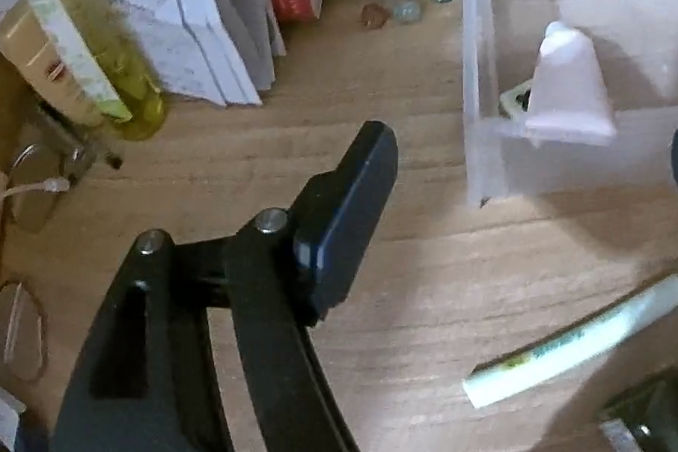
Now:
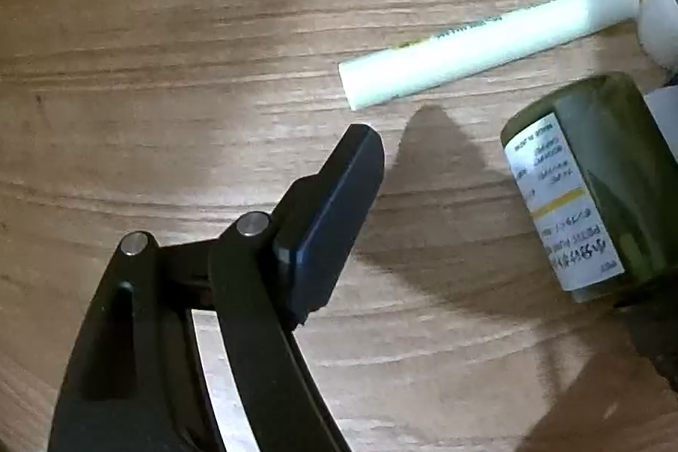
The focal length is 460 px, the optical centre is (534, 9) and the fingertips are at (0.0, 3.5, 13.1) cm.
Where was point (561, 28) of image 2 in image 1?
[629, 331]
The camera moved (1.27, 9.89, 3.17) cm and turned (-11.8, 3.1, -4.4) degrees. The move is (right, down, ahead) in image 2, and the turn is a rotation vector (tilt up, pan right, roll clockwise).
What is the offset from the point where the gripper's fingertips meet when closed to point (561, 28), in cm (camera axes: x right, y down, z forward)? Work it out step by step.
In image 1: (629, 331)
Lens distortion: too large to triangulate
Depth by eye ≈ 15.6 cm
Right of the camera = (x - centre x) · depth / focal length = (561 - 534) · 15.6 / 460 = 0.9 cm
Down from the camera = (y - centre y) · depth / focal length = (28 - 9) · 15.6 / 460 = 0.6 cm
Offset = (right, down, depth) - fingertips = (0.9, 0.6, 15.6) - (0.0, 3.5, 13.1) = (0.9, -2.9, 2.5) cm
Would the fingertips close on that exact spot? no
